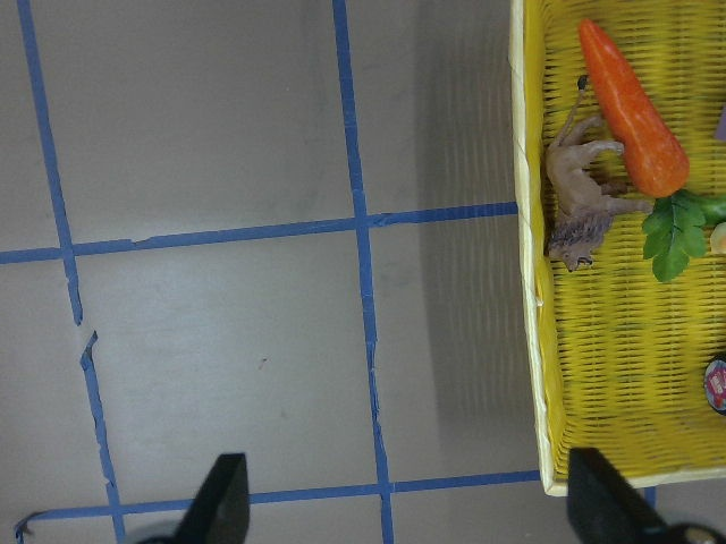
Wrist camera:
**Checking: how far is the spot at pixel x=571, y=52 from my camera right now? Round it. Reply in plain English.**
Looks like 0.40 meters.

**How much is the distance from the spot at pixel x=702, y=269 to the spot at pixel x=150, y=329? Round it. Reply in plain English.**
Roughly 0.46 meters.

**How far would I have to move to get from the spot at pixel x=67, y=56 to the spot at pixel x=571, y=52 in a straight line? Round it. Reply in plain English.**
Best guess: 0.39 meters.

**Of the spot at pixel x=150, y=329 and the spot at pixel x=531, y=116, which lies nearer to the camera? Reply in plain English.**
I'd say the spot at pixel x=531, y=116.

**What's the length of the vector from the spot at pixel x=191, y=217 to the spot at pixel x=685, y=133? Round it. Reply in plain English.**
Around 0.40 meters, point to point.

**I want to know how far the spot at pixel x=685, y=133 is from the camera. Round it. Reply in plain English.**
It's roughly 0.41 meters from the lens.

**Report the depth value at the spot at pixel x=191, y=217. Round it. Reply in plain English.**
Around 0.43 meters.

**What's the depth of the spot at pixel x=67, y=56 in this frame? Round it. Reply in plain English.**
Looks like 0.41 meters.

